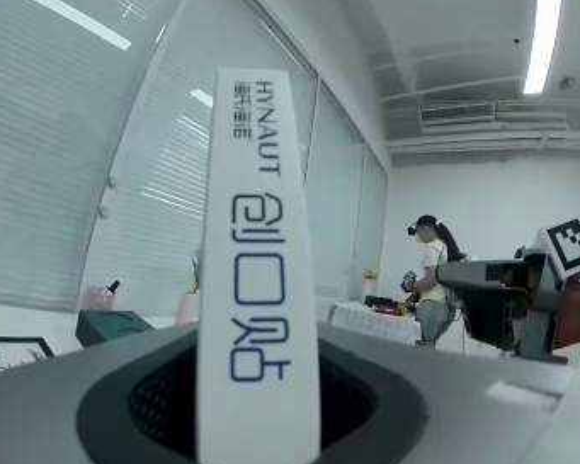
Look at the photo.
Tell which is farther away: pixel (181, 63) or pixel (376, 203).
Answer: Pixel (376, 203)
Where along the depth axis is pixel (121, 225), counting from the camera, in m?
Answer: 0.692 m
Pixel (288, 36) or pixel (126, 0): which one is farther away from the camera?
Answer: Pixel (288, 36)
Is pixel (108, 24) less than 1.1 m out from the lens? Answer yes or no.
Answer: Yes
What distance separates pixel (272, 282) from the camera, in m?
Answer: 0.079 m
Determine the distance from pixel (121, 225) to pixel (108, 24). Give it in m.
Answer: 0.669 m
